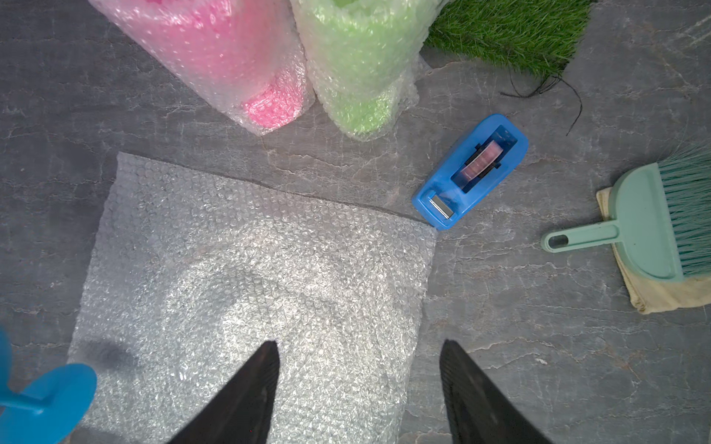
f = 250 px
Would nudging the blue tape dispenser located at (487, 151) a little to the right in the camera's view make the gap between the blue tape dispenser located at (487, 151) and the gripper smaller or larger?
larger
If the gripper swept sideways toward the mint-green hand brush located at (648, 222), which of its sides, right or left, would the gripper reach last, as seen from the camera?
right
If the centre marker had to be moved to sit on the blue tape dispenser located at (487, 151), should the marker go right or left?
right
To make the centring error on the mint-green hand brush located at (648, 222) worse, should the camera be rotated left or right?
left
